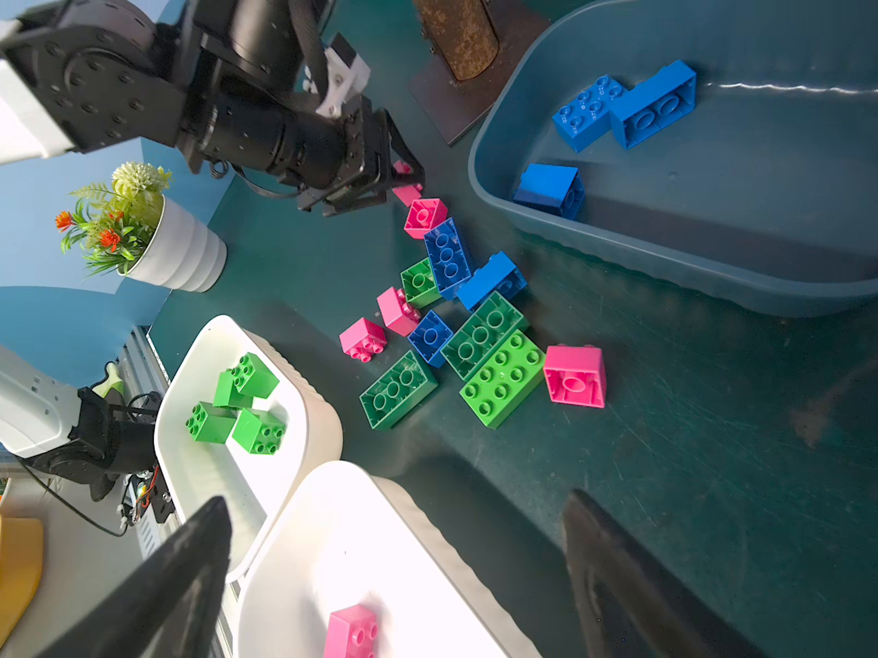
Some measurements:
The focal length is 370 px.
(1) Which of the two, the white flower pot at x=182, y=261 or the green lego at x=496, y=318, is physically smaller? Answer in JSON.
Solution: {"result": "green lego"}
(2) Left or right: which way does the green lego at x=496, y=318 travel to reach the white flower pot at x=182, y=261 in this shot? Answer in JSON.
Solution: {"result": "left"}
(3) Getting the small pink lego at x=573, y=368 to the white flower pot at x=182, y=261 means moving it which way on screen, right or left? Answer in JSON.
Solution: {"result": "left"}
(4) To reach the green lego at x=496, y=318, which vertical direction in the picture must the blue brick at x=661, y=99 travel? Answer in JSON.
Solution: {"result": "down"}
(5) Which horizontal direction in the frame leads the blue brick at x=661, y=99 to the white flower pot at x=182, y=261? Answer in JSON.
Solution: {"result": "left"}
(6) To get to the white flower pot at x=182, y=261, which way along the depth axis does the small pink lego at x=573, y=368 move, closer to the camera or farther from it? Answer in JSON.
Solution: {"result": "farther"}
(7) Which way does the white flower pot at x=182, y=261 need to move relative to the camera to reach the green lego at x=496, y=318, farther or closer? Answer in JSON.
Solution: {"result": "closer"}
